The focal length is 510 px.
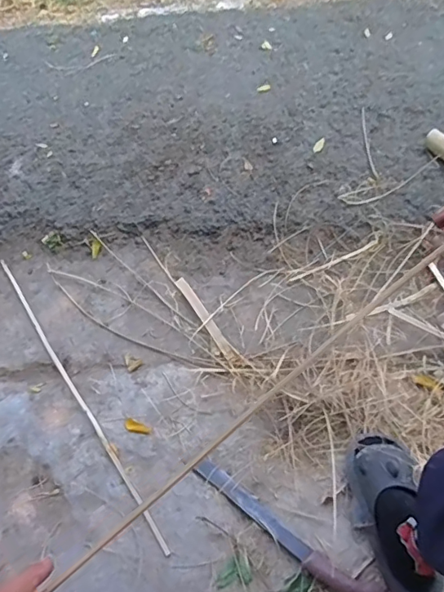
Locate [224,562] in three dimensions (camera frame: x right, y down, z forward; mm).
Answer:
(5, 471, 884)

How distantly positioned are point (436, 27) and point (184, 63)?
2.873ft

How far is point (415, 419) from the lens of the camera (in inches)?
40.56

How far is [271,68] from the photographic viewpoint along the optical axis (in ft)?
5.809

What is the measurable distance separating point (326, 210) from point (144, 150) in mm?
561

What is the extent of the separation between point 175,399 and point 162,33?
59.16 inches

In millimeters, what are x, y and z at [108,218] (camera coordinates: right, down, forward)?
(-307, -208, 1384)

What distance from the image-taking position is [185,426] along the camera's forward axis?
1.062 metres

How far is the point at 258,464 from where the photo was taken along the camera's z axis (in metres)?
0.999

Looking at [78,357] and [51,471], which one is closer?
[51,471]

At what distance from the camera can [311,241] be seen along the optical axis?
52.12 inches

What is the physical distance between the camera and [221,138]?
4.994 feet

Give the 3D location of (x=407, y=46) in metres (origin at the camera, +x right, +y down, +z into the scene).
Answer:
(0.620, -0.833, 1.775)

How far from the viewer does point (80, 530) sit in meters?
0.938

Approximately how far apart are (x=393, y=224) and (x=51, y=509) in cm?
103.6

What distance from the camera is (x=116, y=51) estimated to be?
74.75 inches

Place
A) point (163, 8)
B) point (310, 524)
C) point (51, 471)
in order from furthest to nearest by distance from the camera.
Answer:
point (163, 8), point (51, 471), point (310, 524)

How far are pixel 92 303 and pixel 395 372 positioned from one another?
73.3cm

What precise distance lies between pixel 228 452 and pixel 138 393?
245mm

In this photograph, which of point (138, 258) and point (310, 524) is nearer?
point (310, 524)

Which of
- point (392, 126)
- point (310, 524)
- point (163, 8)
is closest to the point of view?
point (310, 524)

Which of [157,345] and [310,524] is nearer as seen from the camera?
[310,524]

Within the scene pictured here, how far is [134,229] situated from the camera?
137.5 cm
